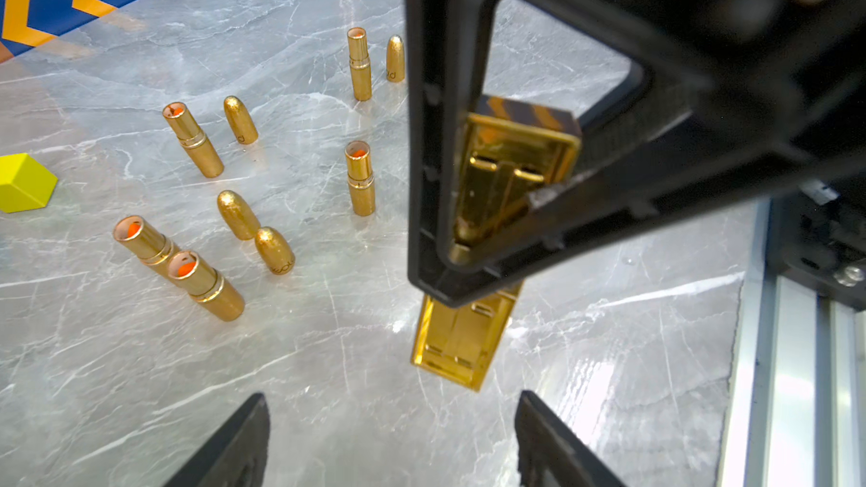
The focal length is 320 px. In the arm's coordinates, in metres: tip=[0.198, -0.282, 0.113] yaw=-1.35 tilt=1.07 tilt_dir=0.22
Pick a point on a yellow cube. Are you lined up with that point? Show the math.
Yellow cube: pixel (15, 184)
Spot straight below the gripper: (394, 434)
Gap right in the picture ≈ -0.280 m
Gap up in the picture ≈ 0.148 m
Picture right, in the arm's axes = (cos(yaw), sin(yaw)) = (cos(-1.35), sin(-1.35)) = (0.219, -0.976)
Picture up, in the arm's axes = (-sin(yaw), cos(yaw)) = (0.976, 0.219)
Move = gap right × picture right + gap up × picture up = -0.280 × (0.219, -0.976) + 0.148 × (0.976, 0.219) = (0.083, 0.306) m
Goal = tip + move = (0.198, -0.282) + (0.083, 0.306) = (0.281, 0.024) m
Distance to move = √(0.083² + 0.306²) = 0.317 m
Lined up (within 0.02 m)? 0.317 ≥ 0.02, so no
